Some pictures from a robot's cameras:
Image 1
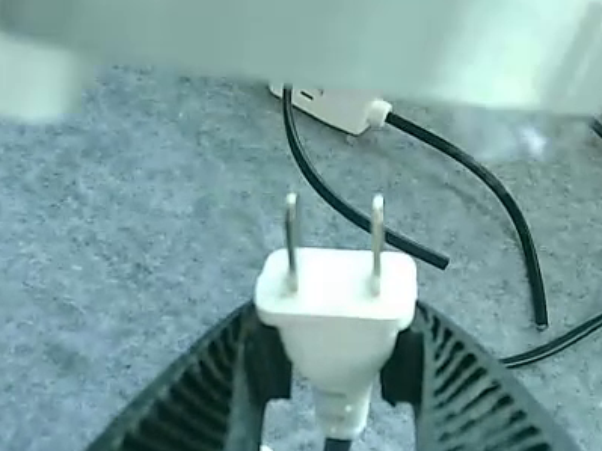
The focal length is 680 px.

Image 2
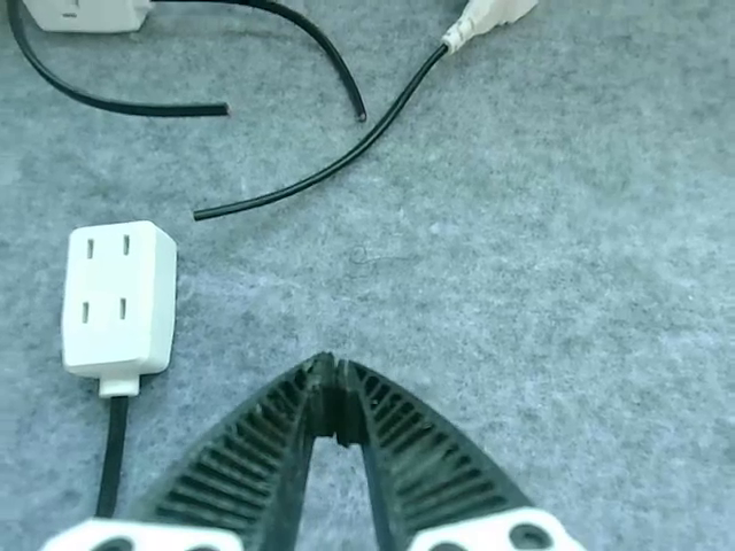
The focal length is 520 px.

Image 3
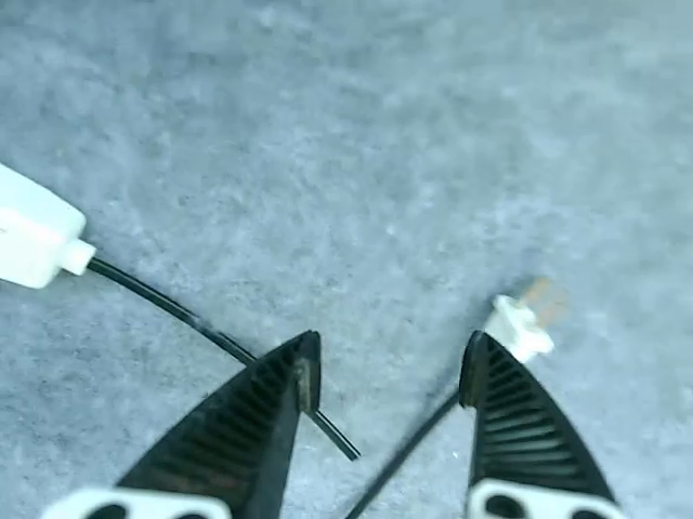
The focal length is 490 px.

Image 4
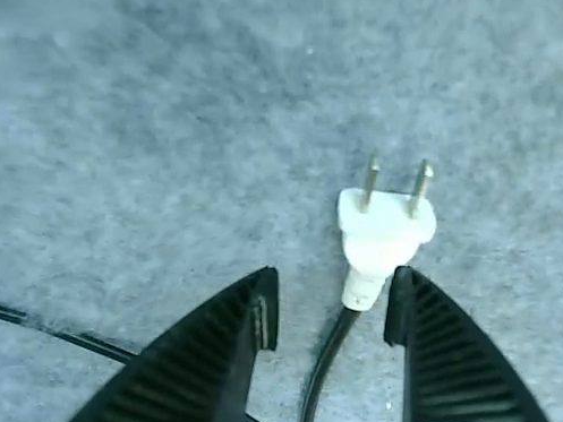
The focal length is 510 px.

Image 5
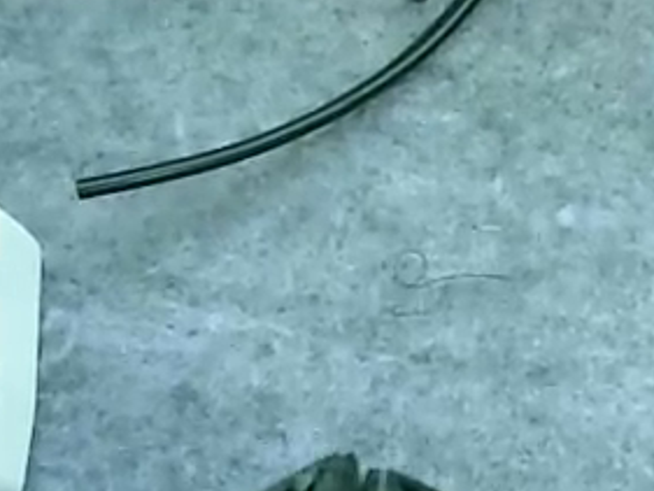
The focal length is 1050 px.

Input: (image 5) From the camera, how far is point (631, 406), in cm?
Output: about 17 centimetres
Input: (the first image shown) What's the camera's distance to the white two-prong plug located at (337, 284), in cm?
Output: about 11 centimetres
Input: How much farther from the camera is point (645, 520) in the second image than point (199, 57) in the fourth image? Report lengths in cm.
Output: 4 centimetres
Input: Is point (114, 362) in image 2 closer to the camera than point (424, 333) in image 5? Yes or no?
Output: yes
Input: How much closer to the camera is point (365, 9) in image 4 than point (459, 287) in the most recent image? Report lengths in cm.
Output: 8 centimetres
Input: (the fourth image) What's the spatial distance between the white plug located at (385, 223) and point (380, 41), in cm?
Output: about 5 centimetres
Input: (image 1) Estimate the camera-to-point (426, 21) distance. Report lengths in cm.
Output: about 6 centimetres
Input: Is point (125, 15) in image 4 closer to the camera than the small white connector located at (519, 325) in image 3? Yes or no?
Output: yes
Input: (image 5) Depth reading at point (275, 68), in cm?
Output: about 22 centimetres
